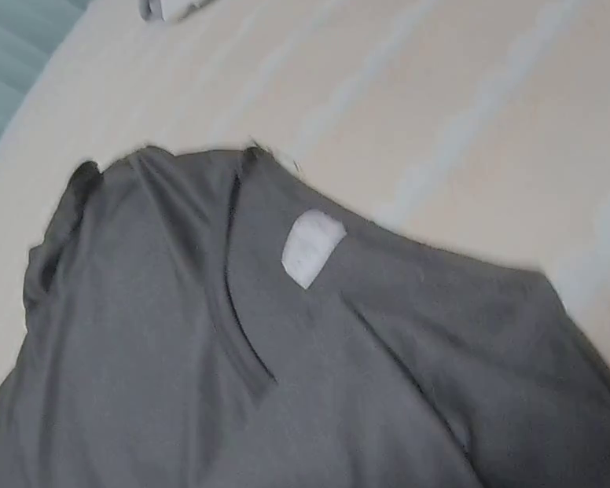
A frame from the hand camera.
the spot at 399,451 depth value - 4.9in
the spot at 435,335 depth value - 5.5in
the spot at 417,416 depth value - 5.1in
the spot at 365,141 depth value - 8.3in
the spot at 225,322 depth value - 7.6in
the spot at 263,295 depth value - 7.6in
